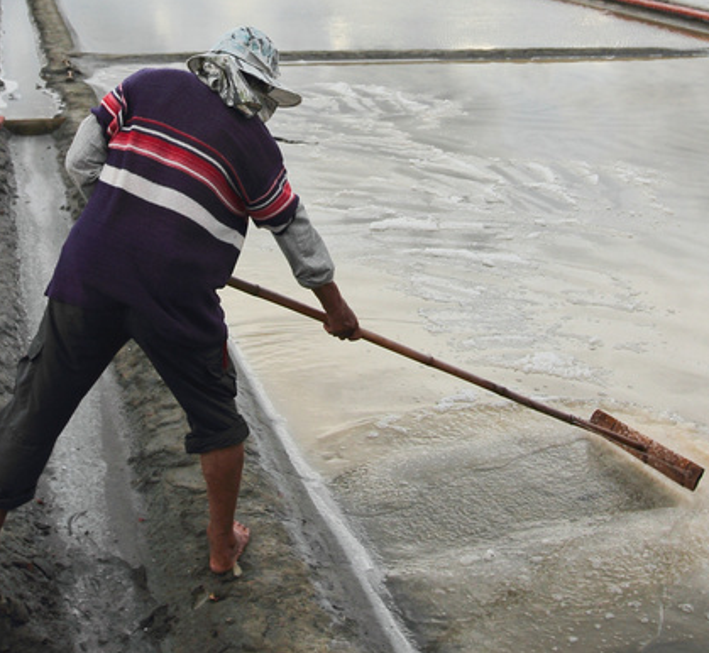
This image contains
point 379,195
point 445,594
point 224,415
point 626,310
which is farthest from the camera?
point 379,195

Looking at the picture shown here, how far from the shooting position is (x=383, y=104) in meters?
7.00

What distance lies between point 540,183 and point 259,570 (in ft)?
11.5

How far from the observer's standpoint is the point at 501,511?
2823 mm

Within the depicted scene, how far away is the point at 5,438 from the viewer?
2.06m

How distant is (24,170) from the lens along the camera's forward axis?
5.67 meters

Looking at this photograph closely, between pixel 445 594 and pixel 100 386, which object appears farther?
pixel 100 386

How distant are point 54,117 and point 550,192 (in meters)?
2.99

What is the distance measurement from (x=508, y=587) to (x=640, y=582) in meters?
0.33

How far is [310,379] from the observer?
3.52 meters

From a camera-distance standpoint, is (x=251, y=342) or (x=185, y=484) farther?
(x=251, y=342)

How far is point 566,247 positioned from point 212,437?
2.83 metres

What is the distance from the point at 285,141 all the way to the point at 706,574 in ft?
13.2

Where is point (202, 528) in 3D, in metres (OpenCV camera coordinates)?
(-0.38, 0.50, 2.58)

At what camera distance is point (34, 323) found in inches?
153

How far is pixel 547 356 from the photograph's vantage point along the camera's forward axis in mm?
3653

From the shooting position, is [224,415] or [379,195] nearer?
[224,415]

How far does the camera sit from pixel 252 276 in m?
4.22

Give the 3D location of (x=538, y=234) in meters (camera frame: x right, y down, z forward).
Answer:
(0.83, -0.41, 4.76)

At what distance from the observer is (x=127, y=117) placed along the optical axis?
1.99m

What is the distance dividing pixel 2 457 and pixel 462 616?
1097 millimetres

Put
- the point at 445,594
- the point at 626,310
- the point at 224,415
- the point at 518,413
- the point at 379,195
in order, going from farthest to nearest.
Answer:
the point at 379,195 → the point at 626,310 → the point at 518,413 → the point at 445,594 → the point at 224,415

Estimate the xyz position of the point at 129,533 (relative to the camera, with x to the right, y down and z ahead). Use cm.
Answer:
(-58, 54, 270)
